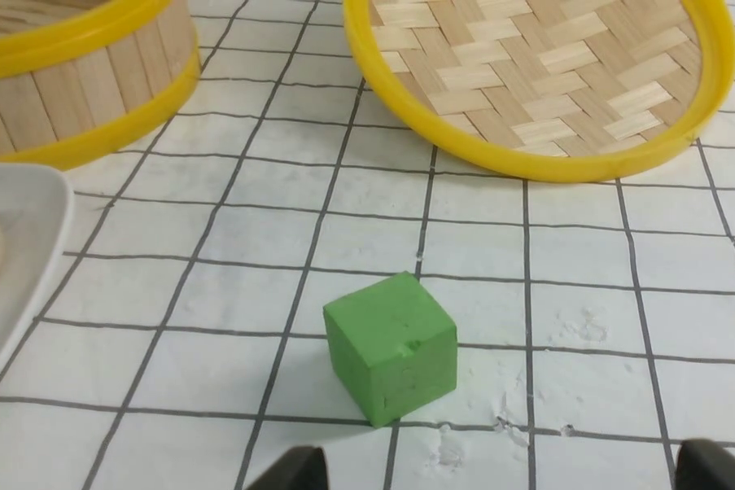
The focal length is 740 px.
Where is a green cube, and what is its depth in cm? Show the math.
Position in the image: (391, 348)
Opposite edges: (363, 288), (425, 404)
Apparent size = √((425 − 363)² + (404 − 288)²) = 132 px
True size ≈ 4.7 cm
Depth = focal length × true size ÷ apparent size = 740 × 4.7 ÷ 132 = 26.3 cm
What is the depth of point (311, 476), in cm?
10.6
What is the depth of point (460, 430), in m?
0.26
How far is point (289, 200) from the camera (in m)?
0.36
